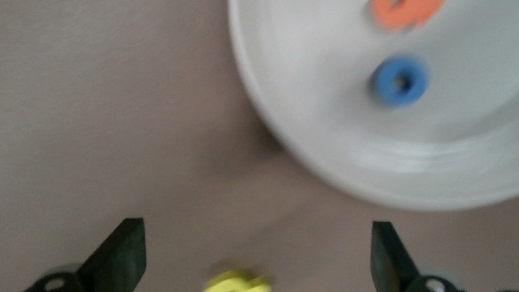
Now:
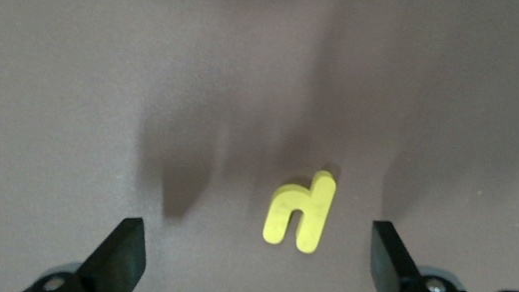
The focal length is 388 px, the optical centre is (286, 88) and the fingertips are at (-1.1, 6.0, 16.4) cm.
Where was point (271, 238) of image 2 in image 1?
out of view
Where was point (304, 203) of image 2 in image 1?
[243, 290]
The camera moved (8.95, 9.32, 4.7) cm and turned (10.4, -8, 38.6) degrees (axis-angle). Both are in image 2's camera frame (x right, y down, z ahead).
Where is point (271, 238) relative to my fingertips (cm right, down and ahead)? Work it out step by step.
Same point in image 1: out of view, so can't triangulate
Depth by eye ≈ 15.9 cm
Right of the camera = (x - centre x) × depth / focal length = (271 - 286) × 15.9 / 388 = -0.6 cm
Down from the camera = (y - centre y) × depth / focal length = (238 - 88) × 15.9 / 388 = 6.1 cm
Offset = (right, down, depth) - fingertips = (-0.6, 6.1, 15.9) - (-1.1, 6.0, 16.4) = (0.5, 0.1, -0.5) cm
Between the fingers? yes
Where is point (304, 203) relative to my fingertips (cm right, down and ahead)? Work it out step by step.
Same point in image 1: (243, 290)
Lens distortion: small
Without the rotation = (243, 290) rotated by (-10.4, 8, -38.6) degrees = (471, 351)
Parallax in x = 471 - 304 = 167 px
Pixels from centre = 471 - 286 = 185 px
Depth = (focal length × move right - pixels from centre × move ahead) / parallax = (388 × 8.95 - 185 × 4.7) / 167 = (3472.6 - 869.5) / 167 = 2603.1 / 167 = 15.6 cm
Right of the camera = (x - centre x) × depth / focal length = (304 - 286) × 15.6 / 388 = 0.7 cm
Down from the camera = (y - centre y) × depth / focal length = (203 - 88) × 15.6 / 388 = 4.6 cm
Offset = (right, down, depth) - fingertips = (0.7, 4.6, 15.6) - (-1.1, 6.0, 16.4) = (1.8, -1.4, -0.8) cm
Between the fingers? maybe
